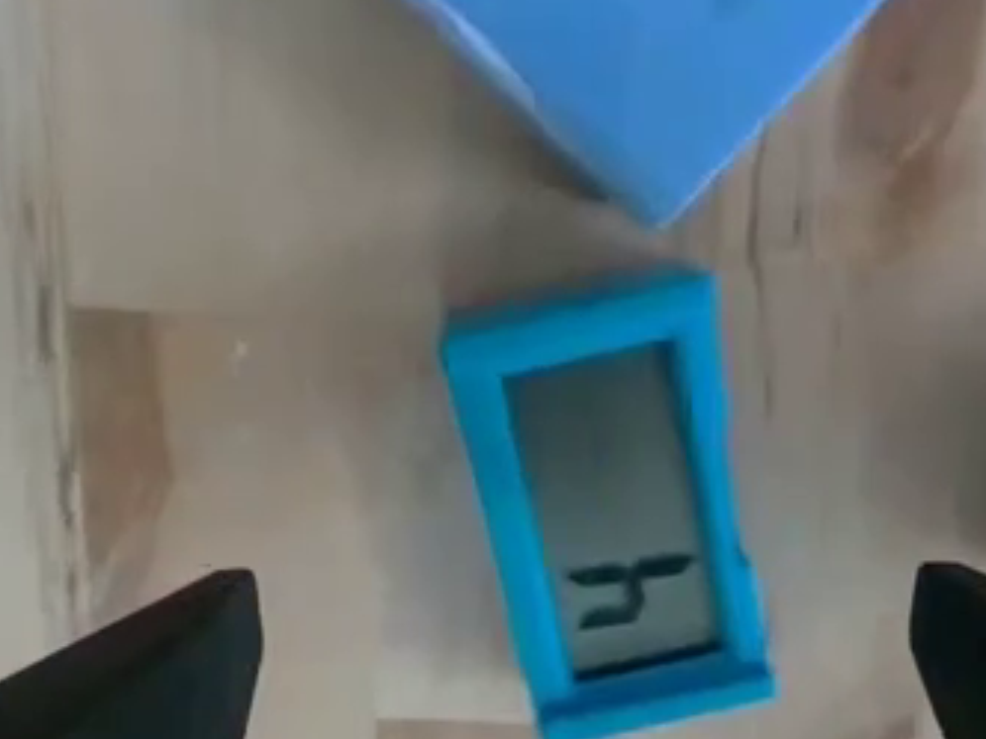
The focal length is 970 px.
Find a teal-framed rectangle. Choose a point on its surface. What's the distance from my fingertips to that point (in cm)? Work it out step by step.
Where the fingertips would meet: pixel (606, 599), depth ≈ 10.9 cm
Teal-framed rectangle: pixel (651, 307), depth ≈ 12.0 cm
Ahead = object depth − fingertip depth = 12.0 − 10.9 = 1.1 cm
Right of the fingertips ≈ 0.7 cm
Down from the fingertips ≈ -3.4 cm
Distance = √(ahead² + right² + down²) = √(1.1² + 0.7² + (-3.4)²) = 3.6 cm
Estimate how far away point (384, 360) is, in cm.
13.6
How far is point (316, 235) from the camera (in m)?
0.130
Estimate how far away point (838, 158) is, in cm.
13.0
